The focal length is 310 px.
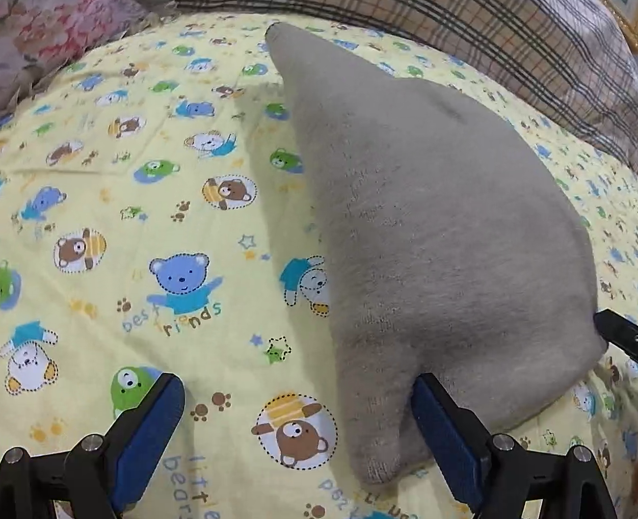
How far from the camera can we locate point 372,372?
0.100 metres

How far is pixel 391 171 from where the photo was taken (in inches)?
5.00

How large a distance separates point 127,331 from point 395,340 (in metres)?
0.108

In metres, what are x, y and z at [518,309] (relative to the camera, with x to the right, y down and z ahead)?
(0.082, 0.018, 0.109)

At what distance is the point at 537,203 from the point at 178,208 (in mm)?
207

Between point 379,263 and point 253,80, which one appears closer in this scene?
point 379,263

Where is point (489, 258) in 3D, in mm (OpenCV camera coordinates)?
(70, -2, 116)

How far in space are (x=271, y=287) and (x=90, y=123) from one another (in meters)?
0.217

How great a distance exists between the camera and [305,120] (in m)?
0.152

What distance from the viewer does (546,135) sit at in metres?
0.448

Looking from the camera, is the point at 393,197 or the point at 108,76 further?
the point at 108,76

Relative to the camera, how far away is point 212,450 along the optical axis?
0.095m

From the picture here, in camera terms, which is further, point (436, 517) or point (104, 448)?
point (436, 517)

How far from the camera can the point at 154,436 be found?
0.074m

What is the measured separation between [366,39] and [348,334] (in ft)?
1.521

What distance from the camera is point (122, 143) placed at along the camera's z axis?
18.8cm

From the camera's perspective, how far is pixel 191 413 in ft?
0.332
